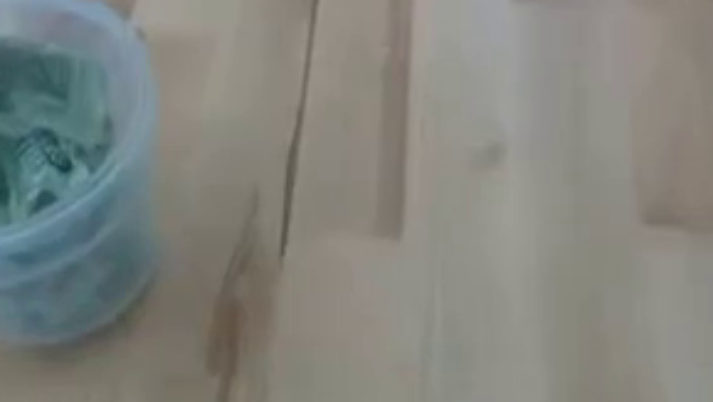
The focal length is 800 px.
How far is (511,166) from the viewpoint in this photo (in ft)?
1.078

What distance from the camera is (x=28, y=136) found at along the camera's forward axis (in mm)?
237

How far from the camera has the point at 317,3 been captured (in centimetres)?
38.6

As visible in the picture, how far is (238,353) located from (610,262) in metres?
0.138

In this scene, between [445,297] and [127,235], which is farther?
[445,297]

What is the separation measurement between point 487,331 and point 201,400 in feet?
0.334

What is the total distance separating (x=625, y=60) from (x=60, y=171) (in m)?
0.247

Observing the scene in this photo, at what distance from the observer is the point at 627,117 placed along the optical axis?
1.137 feet

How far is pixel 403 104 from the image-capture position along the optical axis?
348 millimetres

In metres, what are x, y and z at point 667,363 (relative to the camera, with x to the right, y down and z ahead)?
(0.102, 0.055, 0.278)

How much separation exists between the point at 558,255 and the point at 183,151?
0.152 meters

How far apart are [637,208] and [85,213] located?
0.206 meters

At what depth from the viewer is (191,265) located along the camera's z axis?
295mm

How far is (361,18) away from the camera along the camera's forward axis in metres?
0.381

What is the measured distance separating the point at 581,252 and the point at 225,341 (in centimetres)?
13.3

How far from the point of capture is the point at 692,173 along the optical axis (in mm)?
329

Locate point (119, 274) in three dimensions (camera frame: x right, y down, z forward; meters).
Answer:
(-0.082, 0.025, 0.268)

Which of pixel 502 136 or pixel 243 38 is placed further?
pixel 243 38

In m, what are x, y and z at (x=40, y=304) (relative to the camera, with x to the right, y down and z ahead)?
(-0.102, 0.033, 0.245)

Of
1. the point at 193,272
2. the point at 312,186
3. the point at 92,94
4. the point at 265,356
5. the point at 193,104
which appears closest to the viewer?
the point at 92,94

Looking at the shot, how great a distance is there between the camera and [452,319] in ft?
0.936

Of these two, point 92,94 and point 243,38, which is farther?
point 243,38

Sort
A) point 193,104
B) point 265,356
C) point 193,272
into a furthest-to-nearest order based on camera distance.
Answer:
1. point 193,104
2. point 193,272
3. point 265,356
